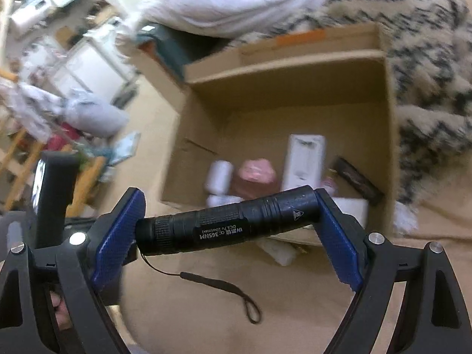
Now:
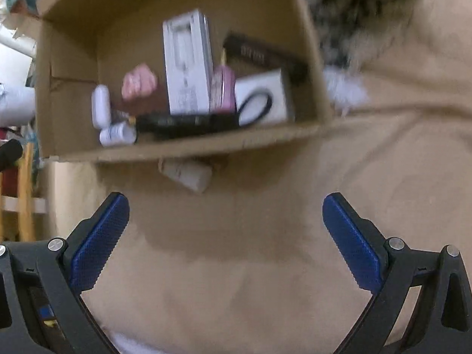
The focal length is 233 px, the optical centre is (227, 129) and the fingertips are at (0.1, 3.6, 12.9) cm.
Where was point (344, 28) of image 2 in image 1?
[417, 172]
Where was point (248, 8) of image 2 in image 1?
[356, 140]
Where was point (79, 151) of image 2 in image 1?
[189, 204]
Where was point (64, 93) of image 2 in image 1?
[190, 154]
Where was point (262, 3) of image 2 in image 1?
[367, 139]
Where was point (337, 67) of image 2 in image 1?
[404, 202]
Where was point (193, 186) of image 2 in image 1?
[281, 261]
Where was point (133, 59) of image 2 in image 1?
[256, 149]
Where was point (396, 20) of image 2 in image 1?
[454, 169]
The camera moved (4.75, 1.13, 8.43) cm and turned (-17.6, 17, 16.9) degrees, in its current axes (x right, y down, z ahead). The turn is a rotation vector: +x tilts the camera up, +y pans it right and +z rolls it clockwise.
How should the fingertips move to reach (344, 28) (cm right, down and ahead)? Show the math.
Match in image 1: (417, 172)
Lens distortion: too large to triangulate
Estimated depth ≈ 17.7 cm
Right of the camera ≈ 10.5 cm
Down from the camera ≈ -9.1 cm
From the fingertips = (right, down, depth) − fingertips = (10.5, -9.1, 17.7) − (0.1, 3.6, 12.9) = (10.4, -12.7, 4.8) cm
Between the fingers? no
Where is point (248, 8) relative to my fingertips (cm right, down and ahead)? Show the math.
Match in image 1: (356, 140)
Lens distortion: too large to triangulate
Estimated depth ≈ 20.6 cm
Right of the camera ≈ 2.0 cm
Down from the camera ≈ -11.9 cm
From the fingertips = (right, down, depth) − fingertips = (2.0, -11.9, 20.6) − (0.1, 3.6, 12.9) = (1.9, -15.5, 7.7) cm
Between the fingers? no
